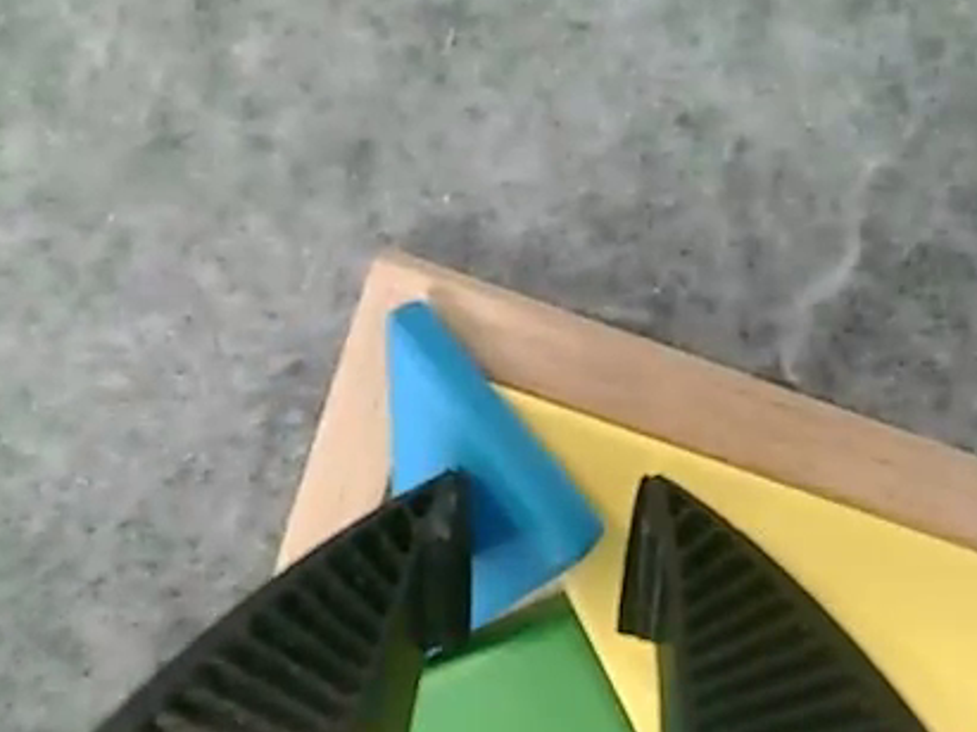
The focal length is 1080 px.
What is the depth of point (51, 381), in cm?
14.9
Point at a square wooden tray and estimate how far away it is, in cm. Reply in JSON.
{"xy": [614, 374], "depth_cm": 13.4}
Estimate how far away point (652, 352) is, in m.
0.13
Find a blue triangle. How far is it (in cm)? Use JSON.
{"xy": [450, 421], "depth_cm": 13.1}
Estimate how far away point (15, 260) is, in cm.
14.7
